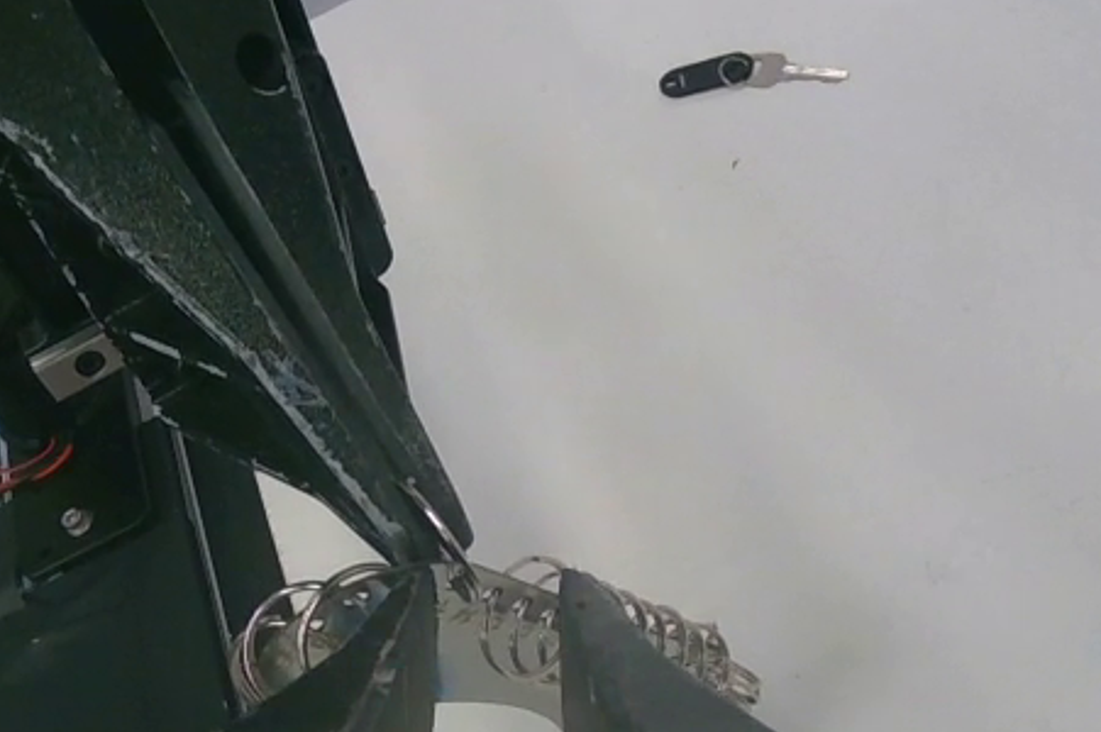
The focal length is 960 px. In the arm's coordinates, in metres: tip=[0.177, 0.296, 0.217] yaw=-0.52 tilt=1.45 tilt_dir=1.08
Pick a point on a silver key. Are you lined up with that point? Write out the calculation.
Silver key: at (772, 69)
Spot straight below the gripper: (519, 632)
Error right in the picture ≈ 0.091 m
Error up in the picture ≈ 0.372 m
Picture right, in the arm's axes = (cos(yaw), sin(yaw)) = (cos(-0.52), sin(-0.52)) = (0.868, -0.497)
Picture up, in the arm's axes = (-sin(yaw), cos(yaw)) = (0.497, 0.868)
Move = error right * picture right + error up * picture up = 0.091 * (0.868, -0.497) + 0.372 * (0.497, 0.868) = (0.264, 0.278) m
Goal = tip + move = (0.177, 0.296) + (0.264, 0.278) = (0.441, 0.574) m
Length of the move = sqrt(0.264^2 + 0.278^2) = 0.383 m
Lined up (within 0.02 m)? 0.383 >= 0.02, so no
